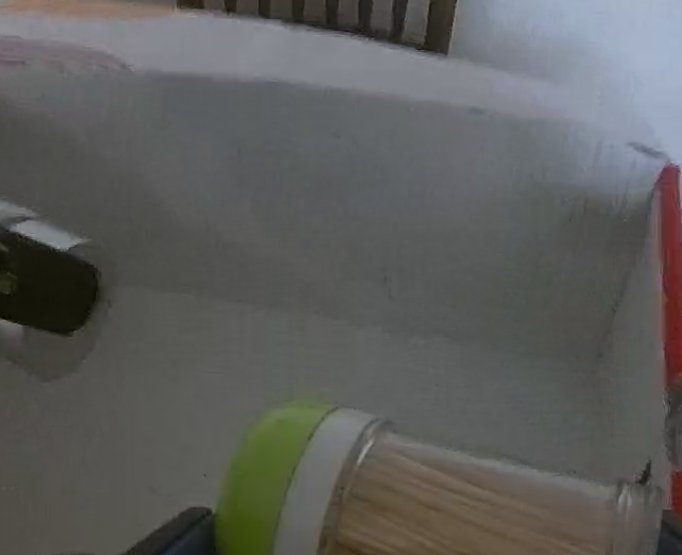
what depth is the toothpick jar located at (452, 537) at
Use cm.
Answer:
11.1 centimeters
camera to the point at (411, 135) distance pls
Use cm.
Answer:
27.5 centimeters
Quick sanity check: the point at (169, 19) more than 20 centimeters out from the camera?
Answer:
yes
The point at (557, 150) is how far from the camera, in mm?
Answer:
262 millimeters
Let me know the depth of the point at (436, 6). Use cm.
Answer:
112.9 centimeters
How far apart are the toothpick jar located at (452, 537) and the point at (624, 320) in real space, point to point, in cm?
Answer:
19.0 centimeters
